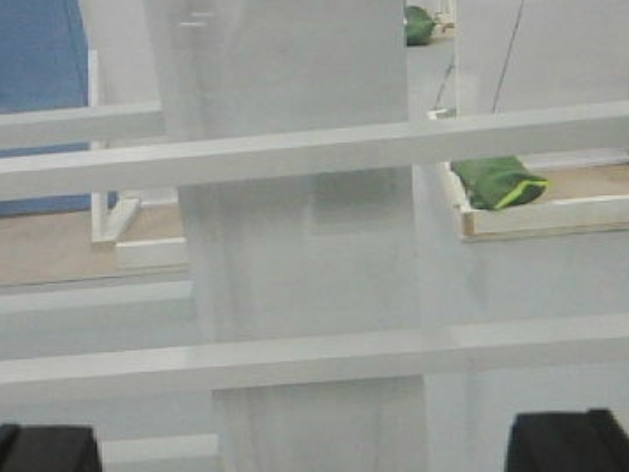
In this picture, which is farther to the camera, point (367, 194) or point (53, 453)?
point (367, 194)

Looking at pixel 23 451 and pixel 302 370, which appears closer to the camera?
pixel 23 451

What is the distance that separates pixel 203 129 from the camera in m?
0.32

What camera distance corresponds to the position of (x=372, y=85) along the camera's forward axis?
316 millimetres

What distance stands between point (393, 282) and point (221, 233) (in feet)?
0.24

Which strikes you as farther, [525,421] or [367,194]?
[367,194]

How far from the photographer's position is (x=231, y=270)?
31.0 centimetres

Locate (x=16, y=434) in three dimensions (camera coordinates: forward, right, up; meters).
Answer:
(0.112, -0.039, -0.026)

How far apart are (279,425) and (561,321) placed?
0.394ft

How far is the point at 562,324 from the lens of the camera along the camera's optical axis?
350mm

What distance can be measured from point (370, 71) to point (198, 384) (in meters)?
0.13

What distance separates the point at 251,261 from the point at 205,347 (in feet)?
0.12

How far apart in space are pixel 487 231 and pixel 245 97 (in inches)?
3.86

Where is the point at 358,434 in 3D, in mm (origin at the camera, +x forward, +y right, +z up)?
(359, 18, -82)

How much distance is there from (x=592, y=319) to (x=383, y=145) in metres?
0.11

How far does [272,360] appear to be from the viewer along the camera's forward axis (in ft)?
1.01

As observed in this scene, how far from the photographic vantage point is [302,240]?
1.072ft

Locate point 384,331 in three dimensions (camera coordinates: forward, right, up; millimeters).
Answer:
(327, 26, -36)

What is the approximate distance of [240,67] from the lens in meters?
0.31

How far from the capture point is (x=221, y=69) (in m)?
0.31

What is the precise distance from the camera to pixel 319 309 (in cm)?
32.0
